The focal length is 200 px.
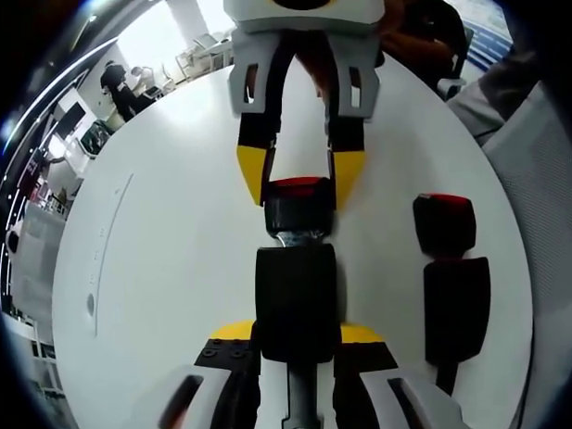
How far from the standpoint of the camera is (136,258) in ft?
0.61

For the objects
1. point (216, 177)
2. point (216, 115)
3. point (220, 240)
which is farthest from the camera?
point (216, 115)

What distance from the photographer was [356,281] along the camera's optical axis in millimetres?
127

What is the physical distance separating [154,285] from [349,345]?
0.630 feet

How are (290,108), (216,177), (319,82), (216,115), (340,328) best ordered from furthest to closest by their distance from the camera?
(216,115)
(290,108)
(216,177)
(319,82)
(340,328)

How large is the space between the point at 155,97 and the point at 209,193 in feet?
9.92

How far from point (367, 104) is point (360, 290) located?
0.414ft

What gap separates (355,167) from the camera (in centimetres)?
12.3

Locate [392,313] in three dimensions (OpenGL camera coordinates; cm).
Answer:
(7.4, -6.9, -11.0)

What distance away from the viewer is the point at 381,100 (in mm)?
219

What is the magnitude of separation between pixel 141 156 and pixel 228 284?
34.0 centimetres

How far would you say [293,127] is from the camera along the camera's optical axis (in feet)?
0.72

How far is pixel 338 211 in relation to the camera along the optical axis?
0.15 m

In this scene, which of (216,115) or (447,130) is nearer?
(447,130)

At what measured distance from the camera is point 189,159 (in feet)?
0.78

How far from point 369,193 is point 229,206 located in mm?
128

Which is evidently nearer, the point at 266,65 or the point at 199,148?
the point at 266,65

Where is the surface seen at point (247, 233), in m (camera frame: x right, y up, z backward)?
(-0.033, -0.016, -0.165)

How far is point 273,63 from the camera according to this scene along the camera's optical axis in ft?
0.31

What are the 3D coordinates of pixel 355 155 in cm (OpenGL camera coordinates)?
(4.5, 3.9, -11.9)

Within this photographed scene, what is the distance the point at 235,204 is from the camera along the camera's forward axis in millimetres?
182

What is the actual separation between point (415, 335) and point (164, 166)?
1.168 ft

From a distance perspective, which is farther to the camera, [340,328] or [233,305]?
[233,305]
